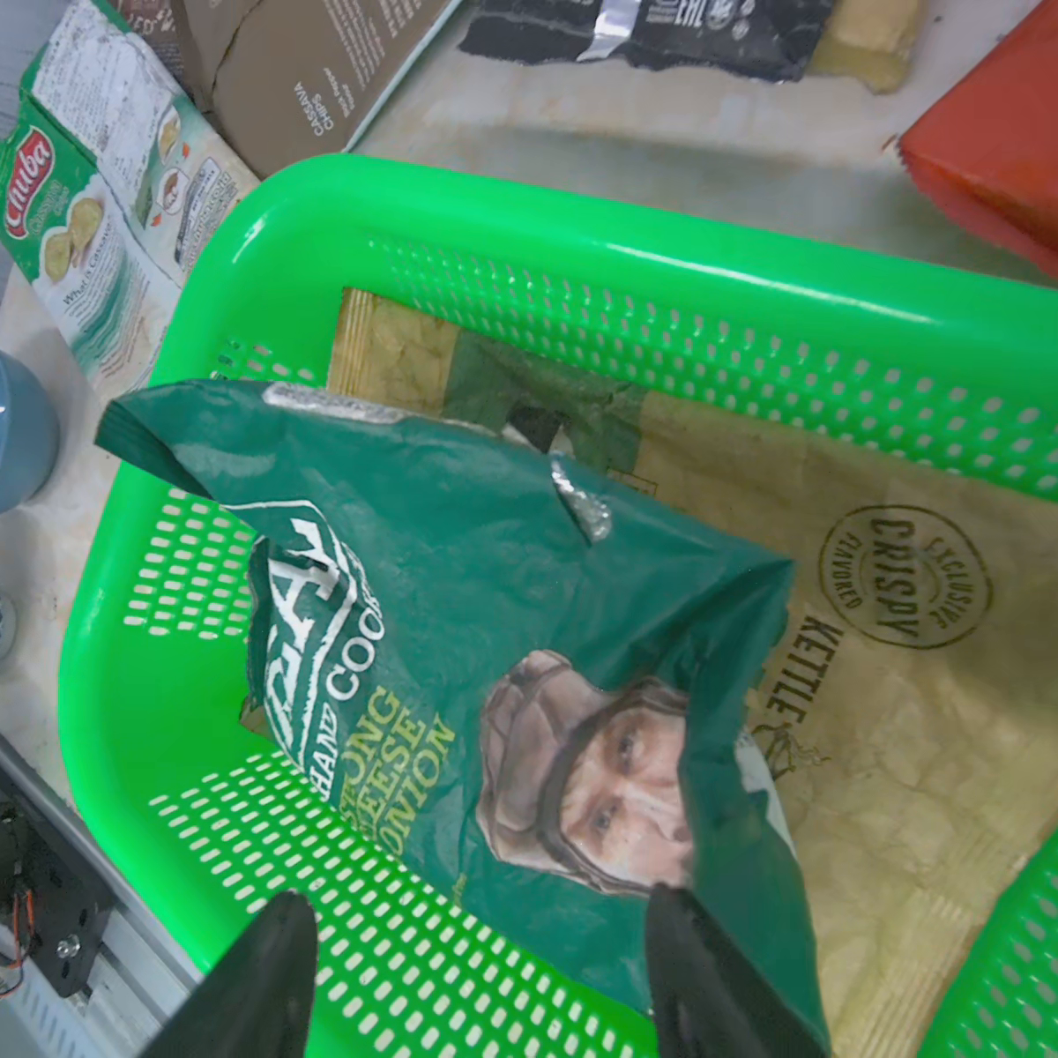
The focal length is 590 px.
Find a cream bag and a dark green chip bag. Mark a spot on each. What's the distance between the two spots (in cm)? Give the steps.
Cream bag: at (929, 733), depth ≈ 18.0 cm
Dark green chip bag: at (473, 640), depth ≈ 17.8 cm
Gap in the image plane ≈ 14.1 cm
Depth gap = 18.0 - 17.8 = 0.2 cm
Straight-line distance = √(gap in the image plane² + depth gap²) = √(14.1² + 0.2²) = 14.1 cm
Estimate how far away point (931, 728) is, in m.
0.179
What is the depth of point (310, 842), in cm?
24.3
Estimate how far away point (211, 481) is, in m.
0.190
